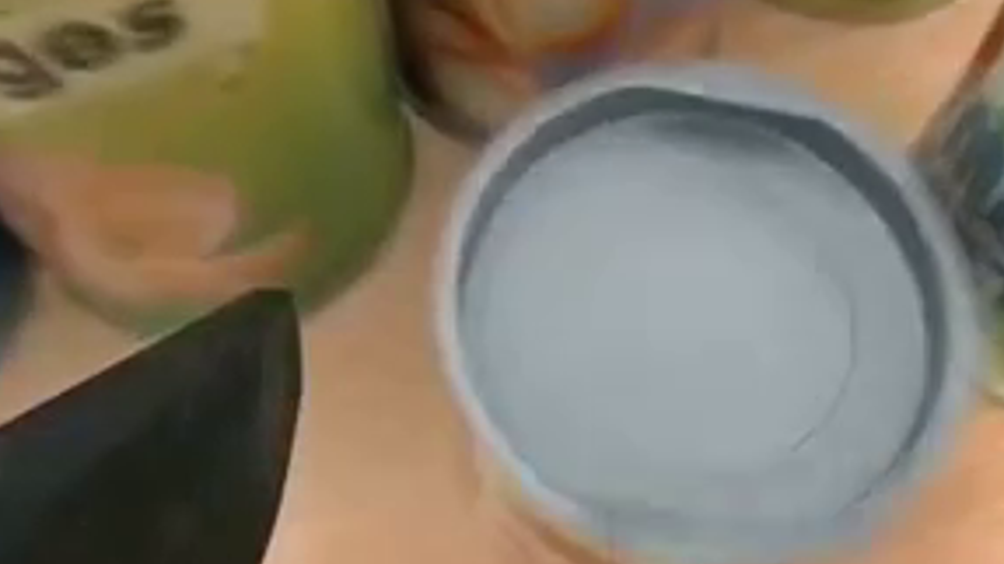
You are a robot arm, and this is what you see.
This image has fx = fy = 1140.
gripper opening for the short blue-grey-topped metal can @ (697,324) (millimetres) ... 63
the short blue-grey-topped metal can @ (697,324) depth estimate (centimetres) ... 13.5
